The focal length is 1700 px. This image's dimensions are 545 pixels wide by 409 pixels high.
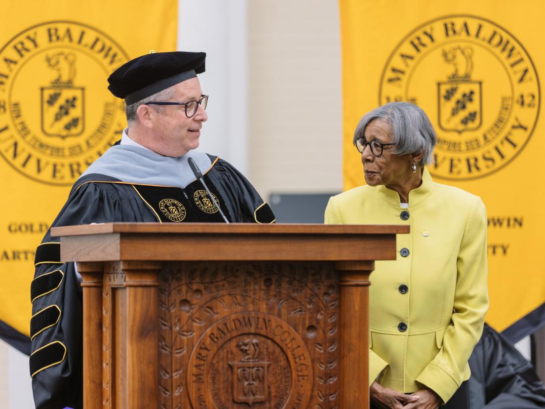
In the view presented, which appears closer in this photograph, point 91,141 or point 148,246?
point 148,246

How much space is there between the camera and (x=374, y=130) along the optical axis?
5503 mm

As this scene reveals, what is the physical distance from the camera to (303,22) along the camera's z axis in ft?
38.9

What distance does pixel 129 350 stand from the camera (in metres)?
3.72

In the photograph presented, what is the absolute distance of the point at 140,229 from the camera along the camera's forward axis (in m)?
3.64

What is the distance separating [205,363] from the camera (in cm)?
385

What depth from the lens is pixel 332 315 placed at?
407cm

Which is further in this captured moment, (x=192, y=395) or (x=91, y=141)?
(x=91, y=141)

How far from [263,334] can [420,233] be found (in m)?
1.77

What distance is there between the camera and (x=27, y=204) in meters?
9.56

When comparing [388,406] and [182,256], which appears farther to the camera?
[388,406]

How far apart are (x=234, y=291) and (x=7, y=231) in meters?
5.76

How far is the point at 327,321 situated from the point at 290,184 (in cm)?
773

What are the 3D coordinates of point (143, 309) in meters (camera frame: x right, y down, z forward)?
(-0.28, 0.23, 3.74)

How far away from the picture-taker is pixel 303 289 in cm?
402

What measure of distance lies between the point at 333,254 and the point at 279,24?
8003 millimetres

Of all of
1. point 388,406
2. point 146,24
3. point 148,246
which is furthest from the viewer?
point 146,24

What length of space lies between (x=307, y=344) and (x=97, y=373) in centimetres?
66

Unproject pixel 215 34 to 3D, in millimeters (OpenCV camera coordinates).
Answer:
(-338, -1014, 10142)

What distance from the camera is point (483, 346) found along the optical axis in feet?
28.8

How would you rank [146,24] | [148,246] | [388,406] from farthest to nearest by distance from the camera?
[146,24] > [388,406] > [148,246]

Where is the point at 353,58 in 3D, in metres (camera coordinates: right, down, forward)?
(0.46, -0.83, 9.70)

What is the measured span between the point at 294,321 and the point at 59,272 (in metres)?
1.63
